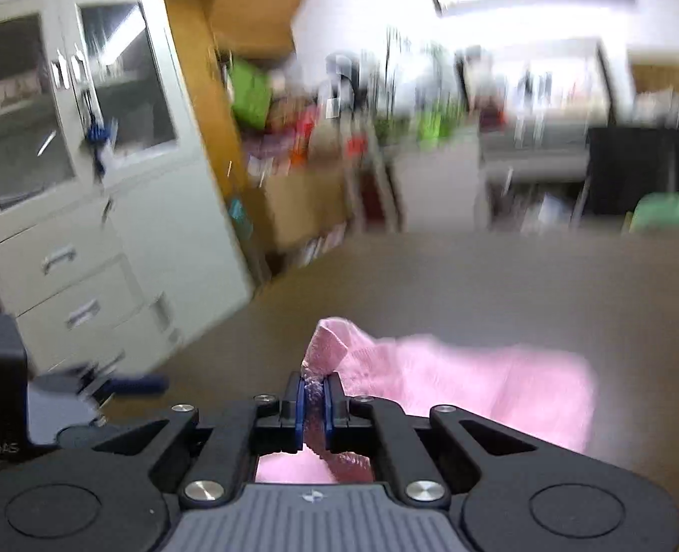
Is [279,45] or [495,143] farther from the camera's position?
[279,45]

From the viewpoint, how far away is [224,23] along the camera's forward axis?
1700 mm

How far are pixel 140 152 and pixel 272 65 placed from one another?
1.524m

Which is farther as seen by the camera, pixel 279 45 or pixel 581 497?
pixel 279 45

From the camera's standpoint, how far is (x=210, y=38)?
165.3 cm

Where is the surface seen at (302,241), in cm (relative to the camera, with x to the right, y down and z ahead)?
(-17.4, -16.2, 174.9)

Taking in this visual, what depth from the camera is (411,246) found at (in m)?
0.666

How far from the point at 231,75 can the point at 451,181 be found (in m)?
1.325

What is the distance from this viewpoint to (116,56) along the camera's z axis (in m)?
0.931

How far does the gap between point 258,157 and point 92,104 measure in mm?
1230

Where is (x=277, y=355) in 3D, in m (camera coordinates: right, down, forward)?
(-0.068, 0.087, 0.402)

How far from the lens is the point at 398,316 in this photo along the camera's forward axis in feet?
1.396

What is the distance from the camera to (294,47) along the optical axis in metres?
2.236

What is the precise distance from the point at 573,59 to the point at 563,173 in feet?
2.605

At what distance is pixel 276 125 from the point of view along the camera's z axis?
2131 millimetres

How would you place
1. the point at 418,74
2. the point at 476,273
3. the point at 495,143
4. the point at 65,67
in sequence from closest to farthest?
the point at 476,273, the point at 65,67, the point at 495,143, the point at 418,74

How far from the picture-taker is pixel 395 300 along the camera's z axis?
1.541 feet

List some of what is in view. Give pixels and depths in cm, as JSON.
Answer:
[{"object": "white cabinet", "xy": [93, 178], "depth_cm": 91.2}, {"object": "background shelves", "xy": [308, 133], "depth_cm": 214.1}]
